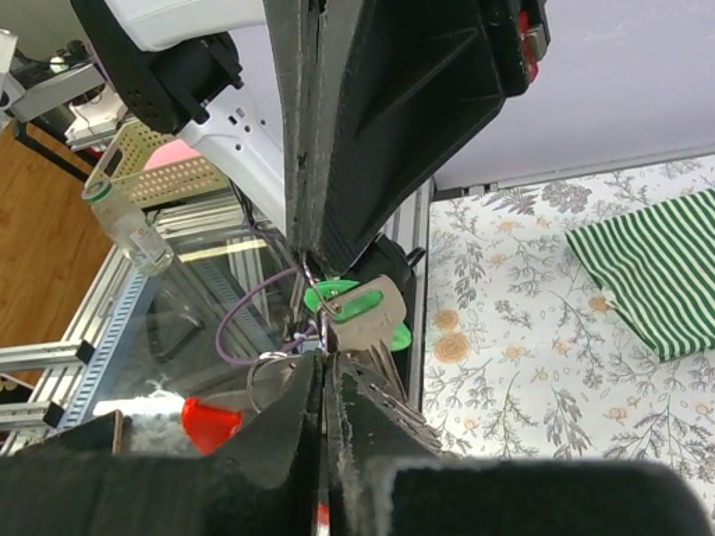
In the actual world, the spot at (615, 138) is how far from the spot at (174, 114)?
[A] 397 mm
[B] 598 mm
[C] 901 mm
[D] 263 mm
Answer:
B
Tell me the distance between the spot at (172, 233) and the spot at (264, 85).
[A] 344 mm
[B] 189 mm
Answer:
A
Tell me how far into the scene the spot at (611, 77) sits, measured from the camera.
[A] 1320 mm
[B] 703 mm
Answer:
B
